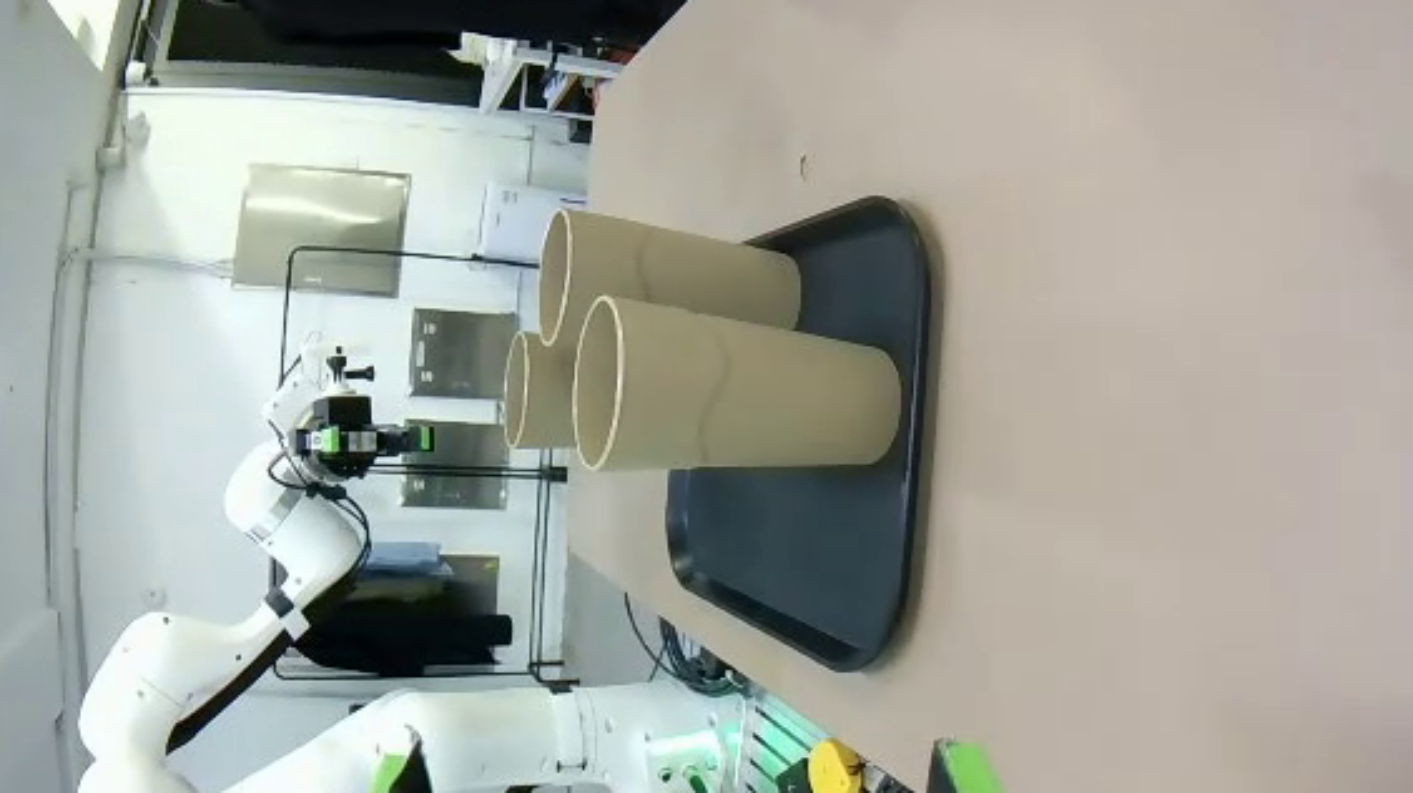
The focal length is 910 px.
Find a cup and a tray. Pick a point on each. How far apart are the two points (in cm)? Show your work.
Cup: pixel (593, 254), depth ≈ 50.9 cm
Tray: pixel (799, 553), depth ≈ 56.6 cm
Difference in the image plane ≈ 21.4 cm
Depth difference = 56.6 − 50.9 = 5.7 cm
Straight-line distance = √(difference in the image plane² + depth difference²) = √(21.4² + 5.7²) = 22.1 cm
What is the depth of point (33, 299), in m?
3.025
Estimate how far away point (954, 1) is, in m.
0.411
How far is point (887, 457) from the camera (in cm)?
47.8
